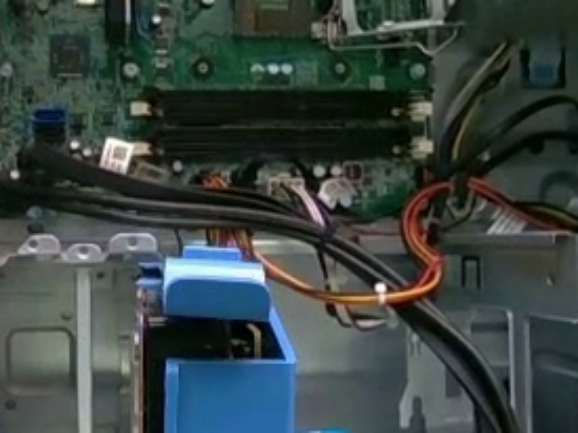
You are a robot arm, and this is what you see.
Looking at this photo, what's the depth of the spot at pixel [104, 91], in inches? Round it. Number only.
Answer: 17
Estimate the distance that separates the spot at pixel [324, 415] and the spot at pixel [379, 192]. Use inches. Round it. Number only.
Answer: 5
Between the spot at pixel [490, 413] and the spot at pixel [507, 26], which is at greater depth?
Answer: spot at pixel [507, 26]
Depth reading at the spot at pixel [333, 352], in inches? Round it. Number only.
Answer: 19
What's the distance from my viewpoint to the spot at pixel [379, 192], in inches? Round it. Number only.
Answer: 18
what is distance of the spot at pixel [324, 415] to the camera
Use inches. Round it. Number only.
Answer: 19
